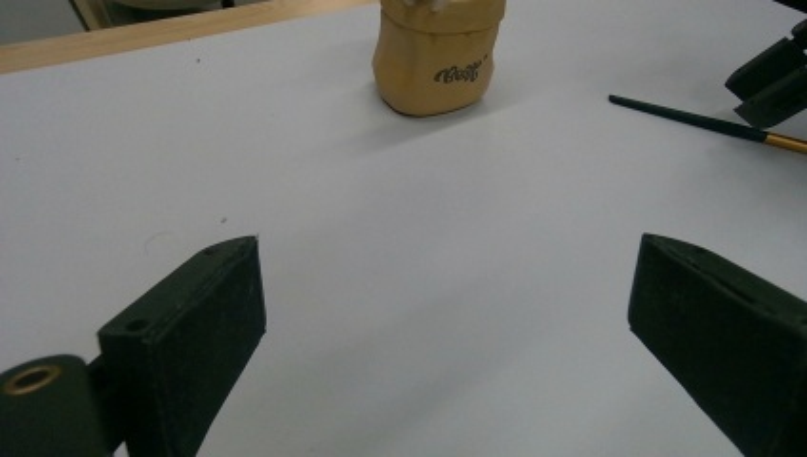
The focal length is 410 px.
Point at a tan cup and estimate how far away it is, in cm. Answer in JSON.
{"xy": [438, 58], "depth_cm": 25.4}
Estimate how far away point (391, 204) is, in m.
0.23
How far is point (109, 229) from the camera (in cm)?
21.4
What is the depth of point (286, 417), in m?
0.16
